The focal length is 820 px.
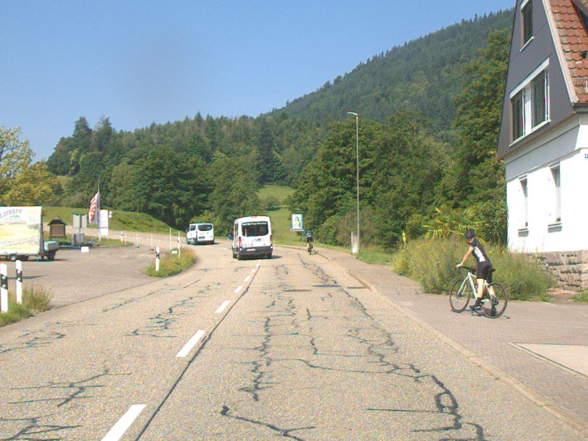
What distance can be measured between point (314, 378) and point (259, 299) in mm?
9911

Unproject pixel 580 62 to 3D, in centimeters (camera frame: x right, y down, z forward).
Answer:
(775, -408, 2225)

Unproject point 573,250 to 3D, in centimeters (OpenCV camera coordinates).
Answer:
(758, 78, 2217)

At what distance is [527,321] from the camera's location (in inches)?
583

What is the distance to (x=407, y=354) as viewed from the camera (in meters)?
10.5

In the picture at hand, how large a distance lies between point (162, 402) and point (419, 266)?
1937cm

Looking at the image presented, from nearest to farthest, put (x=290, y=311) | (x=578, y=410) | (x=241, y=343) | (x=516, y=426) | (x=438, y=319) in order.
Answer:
(x=516, y=426), (x=578, y=410), (x=241, y=343), (x=438, y=319), (x=290, y=311)

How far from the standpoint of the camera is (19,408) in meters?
7.41

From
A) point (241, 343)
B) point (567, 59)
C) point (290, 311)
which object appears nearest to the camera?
point (241, 343)

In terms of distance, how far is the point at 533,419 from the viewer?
6826mm

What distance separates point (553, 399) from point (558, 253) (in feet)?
55.1

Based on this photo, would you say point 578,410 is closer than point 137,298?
Yes

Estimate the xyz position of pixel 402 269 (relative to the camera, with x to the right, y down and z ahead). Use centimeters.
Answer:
(389, 167, 2944)

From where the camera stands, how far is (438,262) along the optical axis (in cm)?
2134

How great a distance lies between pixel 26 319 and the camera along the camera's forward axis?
51.1ft

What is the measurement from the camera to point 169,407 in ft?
24.0

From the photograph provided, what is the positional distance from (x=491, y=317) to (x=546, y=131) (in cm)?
1114

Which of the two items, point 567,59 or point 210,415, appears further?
point 567,59

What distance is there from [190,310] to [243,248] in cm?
3102

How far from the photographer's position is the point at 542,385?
8.20 m

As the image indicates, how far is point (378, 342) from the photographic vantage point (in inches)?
457

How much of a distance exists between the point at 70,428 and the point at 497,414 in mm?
3581
